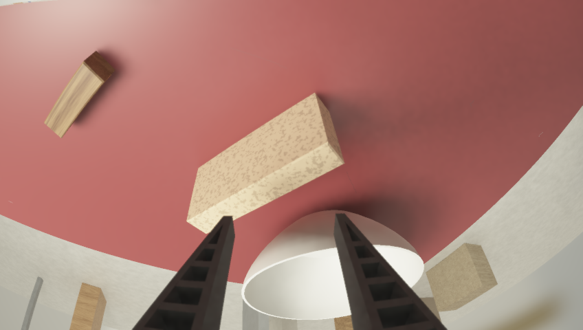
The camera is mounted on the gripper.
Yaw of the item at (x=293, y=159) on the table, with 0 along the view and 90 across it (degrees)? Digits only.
59

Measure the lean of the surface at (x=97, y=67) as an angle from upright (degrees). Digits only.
0

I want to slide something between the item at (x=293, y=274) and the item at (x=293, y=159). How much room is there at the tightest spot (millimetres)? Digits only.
41

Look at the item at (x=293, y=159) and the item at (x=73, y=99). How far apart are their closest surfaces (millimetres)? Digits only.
87

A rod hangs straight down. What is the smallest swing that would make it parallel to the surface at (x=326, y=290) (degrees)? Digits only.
34

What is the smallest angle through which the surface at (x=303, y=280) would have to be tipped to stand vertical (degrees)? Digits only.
38

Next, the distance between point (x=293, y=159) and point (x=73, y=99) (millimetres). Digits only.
134

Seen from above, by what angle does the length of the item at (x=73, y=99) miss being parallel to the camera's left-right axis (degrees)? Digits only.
33

